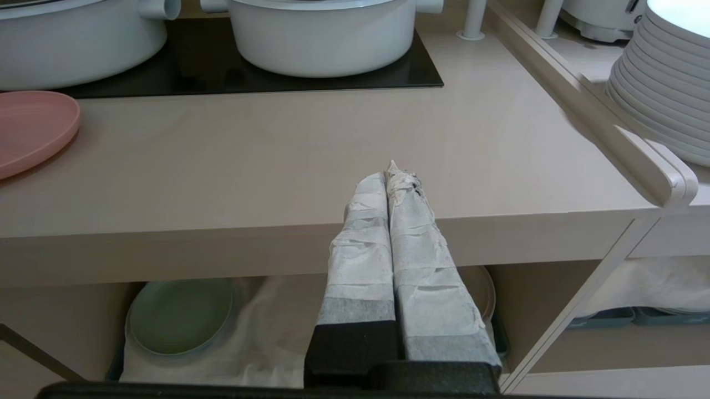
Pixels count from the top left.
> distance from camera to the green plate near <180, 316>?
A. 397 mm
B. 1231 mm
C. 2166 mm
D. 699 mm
D. 699 mm
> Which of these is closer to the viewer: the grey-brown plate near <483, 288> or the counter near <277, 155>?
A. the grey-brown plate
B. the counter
B. the counter
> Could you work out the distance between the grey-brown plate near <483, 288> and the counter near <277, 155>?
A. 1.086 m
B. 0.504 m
B. 0.504 m
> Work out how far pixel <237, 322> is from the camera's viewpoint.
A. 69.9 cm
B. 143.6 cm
A. 69.9 cm
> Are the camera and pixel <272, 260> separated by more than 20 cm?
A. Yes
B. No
A. Yes
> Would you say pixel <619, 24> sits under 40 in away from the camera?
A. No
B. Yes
B. Yes
